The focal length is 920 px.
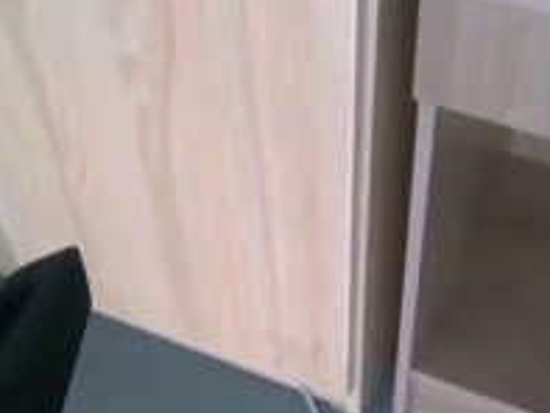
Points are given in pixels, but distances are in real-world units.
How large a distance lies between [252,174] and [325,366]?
28.3 cm

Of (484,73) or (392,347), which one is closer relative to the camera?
(484,73)

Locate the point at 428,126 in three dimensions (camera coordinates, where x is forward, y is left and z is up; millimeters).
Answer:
(738, -122, 61)

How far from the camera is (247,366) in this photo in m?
1.081

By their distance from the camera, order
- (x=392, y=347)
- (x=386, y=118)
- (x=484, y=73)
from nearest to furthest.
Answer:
(x=484, y=73), (x=386, y=118), (x=392, y=347)

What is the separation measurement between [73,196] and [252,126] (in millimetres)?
274

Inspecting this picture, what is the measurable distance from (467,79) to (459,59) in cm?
1.7

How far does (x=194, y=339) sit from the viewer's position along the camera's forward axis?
108.7cm

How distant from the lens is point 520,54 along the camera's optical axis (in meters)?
0.632

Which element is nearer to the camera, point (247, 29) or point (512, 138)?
point (247, 29)

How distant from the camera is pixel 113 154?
2.943 feet

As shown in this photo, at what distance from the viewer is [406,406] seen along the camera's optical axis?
1.092 metres

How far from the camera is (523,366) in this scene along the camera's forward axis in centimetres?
102.3

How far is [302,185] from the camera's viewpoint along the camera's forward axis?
32.00 inches

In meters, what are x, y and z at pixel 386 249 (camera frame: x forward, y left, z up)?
(0.908, -0.110, -0.045)

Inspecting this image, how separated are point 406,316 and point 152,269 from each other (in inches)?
11.07

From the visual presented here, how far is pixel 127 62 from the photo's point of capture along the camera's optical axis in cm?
80.0
